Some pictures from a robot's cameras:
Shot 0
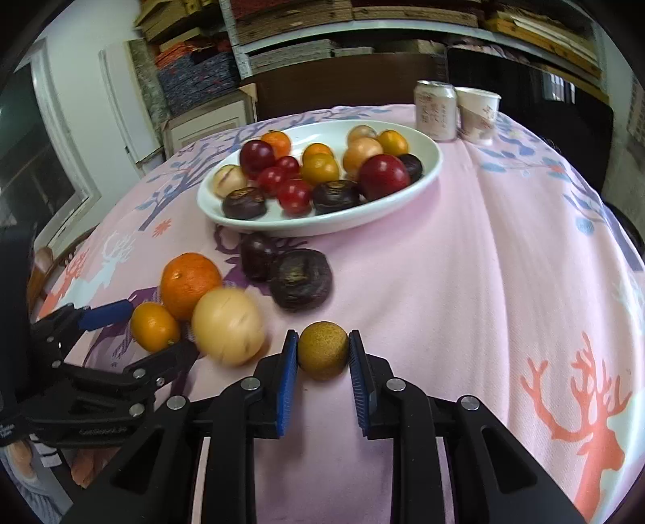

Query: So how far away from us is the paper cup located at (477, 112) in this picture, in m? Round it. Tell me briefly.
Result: Roughly 0.25 m.
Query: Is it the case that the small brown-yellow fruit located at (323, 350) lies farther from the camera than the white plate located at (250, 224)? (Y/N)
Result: N
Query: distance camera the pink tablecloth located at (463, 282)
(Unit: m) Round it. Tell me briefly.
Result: Roughly 0.14 m.
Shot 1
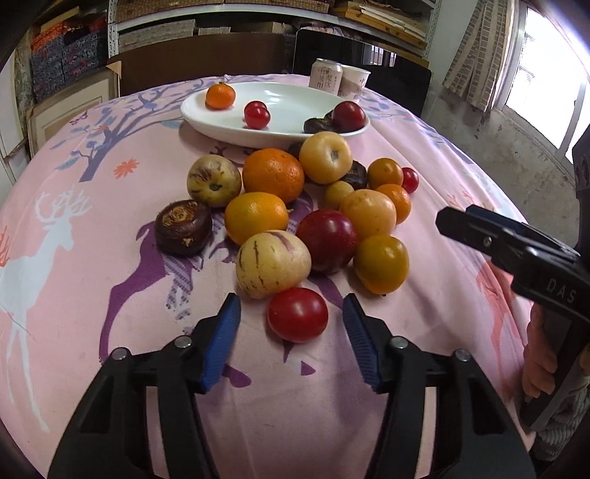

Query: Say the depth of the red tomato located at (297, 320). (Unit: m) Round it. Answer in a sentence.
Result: Its depth is about 0.10 m.
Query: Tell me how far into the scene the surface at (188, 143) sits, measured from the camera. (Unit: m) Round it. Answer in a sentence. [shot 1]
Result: The camera is 0.23 m from the surface at (188, 143).
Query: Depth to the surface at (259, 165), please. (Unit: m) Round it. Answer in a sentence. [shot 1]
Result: It's roughly 0.15 m from the lens.
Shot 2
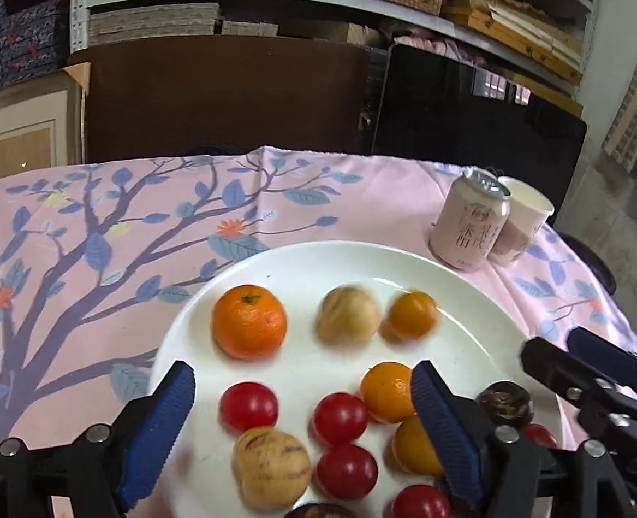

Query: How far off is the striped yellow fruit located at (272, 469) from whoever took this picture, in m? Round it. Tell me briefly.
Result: Maybe 0.12 m.
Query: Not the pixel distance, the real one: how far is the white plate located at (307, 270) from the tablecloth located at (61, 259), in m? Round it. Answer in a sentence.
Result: It's about 0.22 m.
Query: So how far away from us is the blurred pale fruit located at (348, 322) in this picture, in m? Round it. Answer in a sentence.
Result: It's about 0.20 m away.
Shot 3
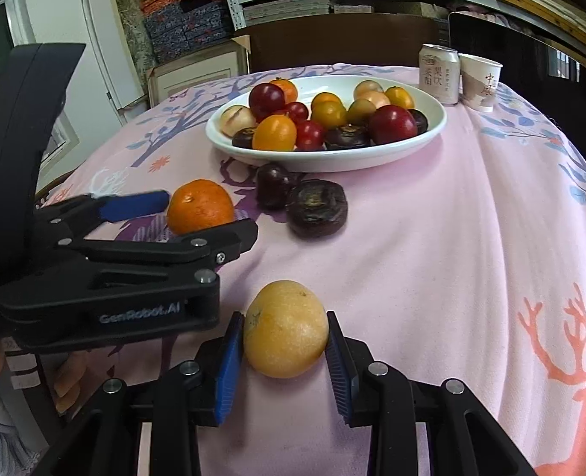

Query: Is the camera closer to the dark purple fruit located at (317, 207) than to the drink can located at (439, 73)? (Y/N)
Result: Y
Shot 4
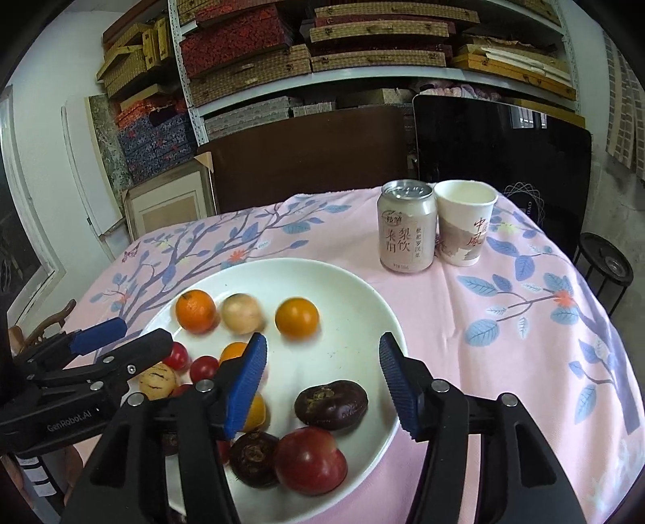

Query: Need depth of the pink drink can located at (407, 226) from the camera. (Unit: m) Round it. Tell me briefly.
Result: Roughly 0.23 m.
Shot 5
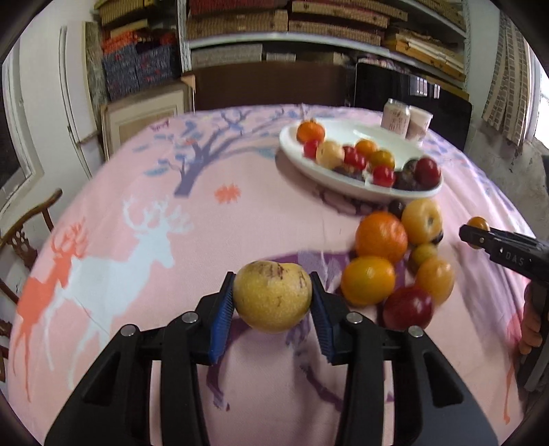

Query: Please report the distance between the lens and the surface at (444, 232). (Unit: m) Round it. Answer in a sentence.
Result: It's roughly 0.20 m from the lens.
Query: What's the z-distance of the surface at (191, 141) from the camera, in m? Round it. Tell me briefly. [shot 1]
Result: About 0.23 m.
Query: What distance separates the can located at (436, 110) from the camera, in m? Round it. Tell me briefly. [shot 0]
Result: Looks like 0.26 m.
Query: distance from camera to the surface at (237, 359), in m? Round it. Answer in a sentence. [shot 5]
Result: The depth is 0.12 m.
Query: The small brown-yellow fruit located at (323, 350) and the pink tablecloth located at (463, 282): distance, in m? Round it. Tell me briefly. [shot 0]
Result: Roughly 0.10 m in a straight line.
